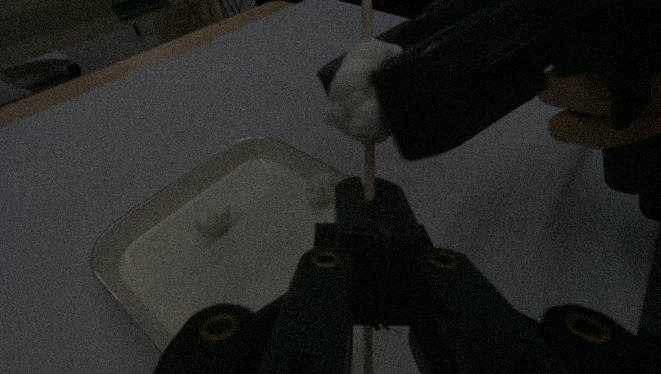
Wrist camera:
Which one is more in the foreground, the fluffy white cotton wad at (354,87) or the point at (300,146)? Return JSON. {"value": "fluffy white cotton wad at (354,87)"}
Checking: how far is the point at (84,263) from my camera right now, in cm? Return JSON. {"value_cm": 21.6}
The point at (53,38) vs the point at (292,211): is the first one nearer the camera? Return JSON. {"value": false}
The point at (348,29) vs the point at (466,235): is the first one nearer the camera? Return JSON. {"value": false}
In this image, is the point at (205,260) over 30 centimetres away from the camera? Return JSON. {"value": false}
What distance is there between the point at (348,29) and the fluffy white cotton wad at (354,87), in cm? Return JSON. {"value_cm": 43.0}
